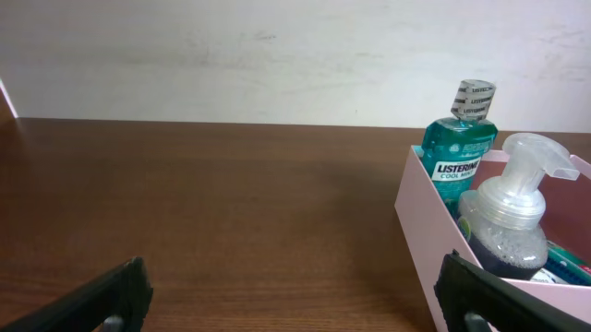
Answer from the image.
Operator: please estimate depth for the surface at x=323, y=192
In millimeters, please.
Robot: It's about 430 millimeters away.
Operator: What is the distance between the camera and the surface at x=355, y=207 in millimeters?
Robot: 401 millimeters or so.
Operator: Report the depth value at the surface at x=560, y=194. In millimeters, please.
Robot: 356 millimeters from the camera.
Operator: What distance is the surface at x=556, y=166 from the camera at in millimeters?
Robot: Close to 187 millimeters.
